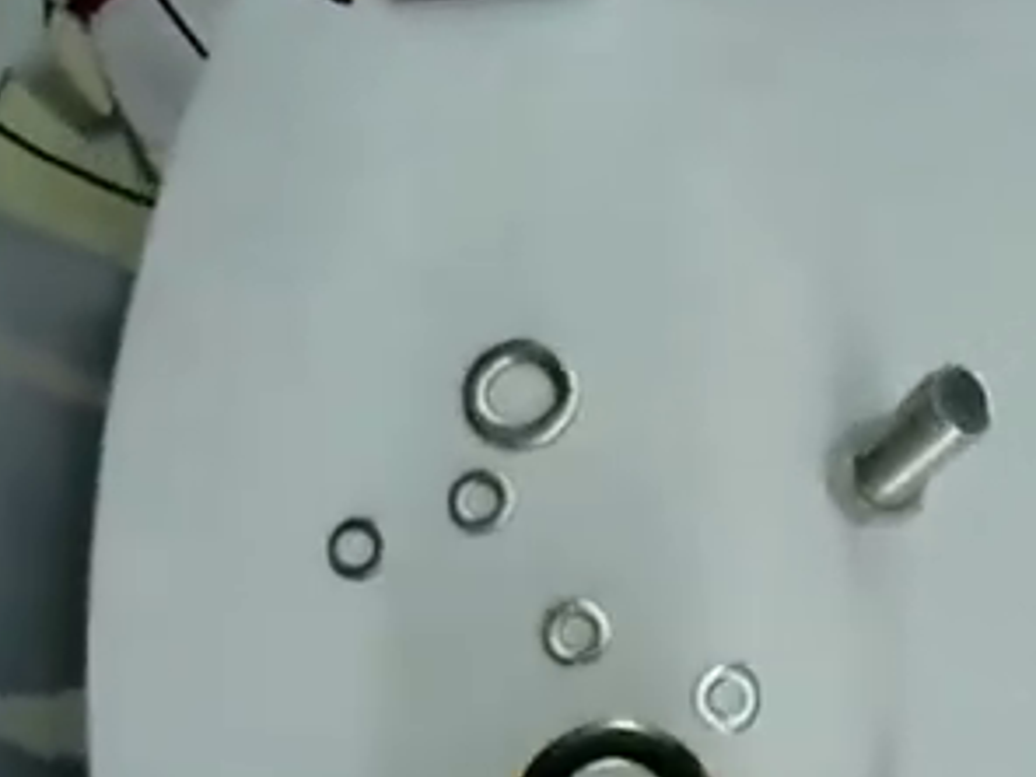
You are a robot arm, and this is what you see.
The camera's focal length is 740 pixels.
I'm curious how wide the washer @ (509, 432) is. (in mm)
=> roughly 35 millimetres
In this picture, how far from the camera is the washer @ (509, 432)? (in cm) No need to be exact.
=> roughly 23 centimetres
